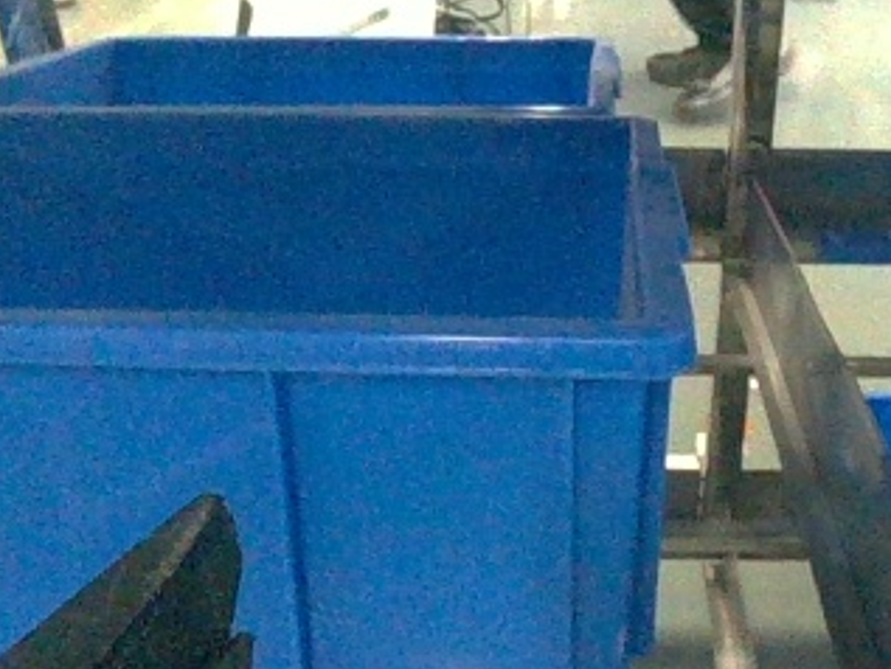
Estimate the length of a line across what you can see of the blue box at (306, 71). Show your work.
Real size ≈ 47.5 cm
Opposite edges: (7, 69), (620, 75)
Size in pixels = √((620 - 7)² + (75 - 69)²) = 613 px
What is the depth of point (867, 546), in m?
0.56
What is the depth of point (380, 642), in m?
0.42
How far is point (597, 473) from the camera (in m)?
0.40
